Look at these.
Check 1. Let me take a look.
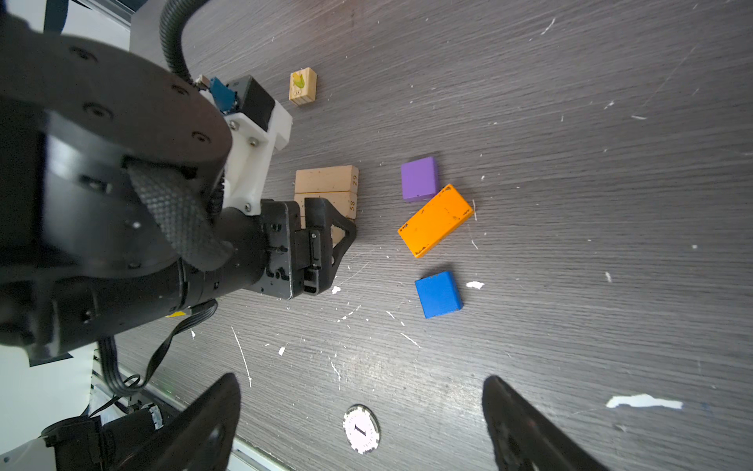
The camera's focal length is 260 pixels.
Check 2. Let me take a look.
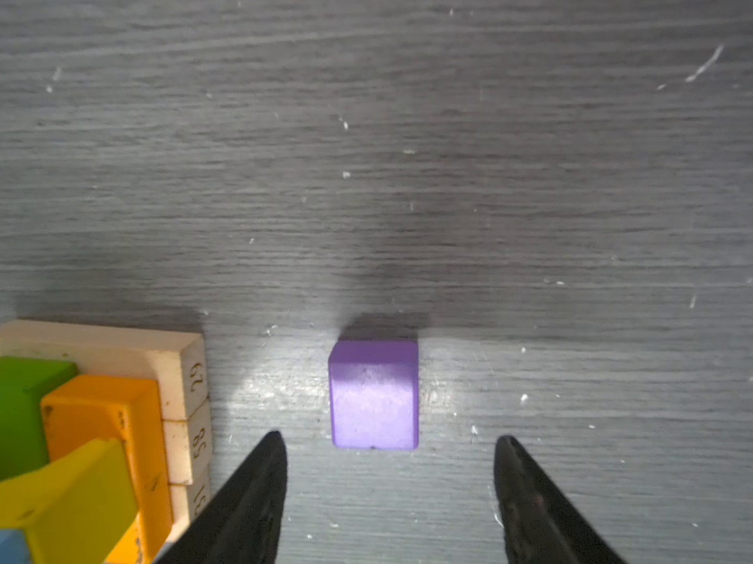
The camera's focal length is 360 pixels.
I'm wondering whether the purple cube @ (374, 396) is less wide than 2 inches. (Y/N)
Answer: Y.
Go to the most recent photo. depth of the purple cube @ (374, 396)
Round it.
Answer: The camera is 5 inches from the purple cube @ (374, 396).
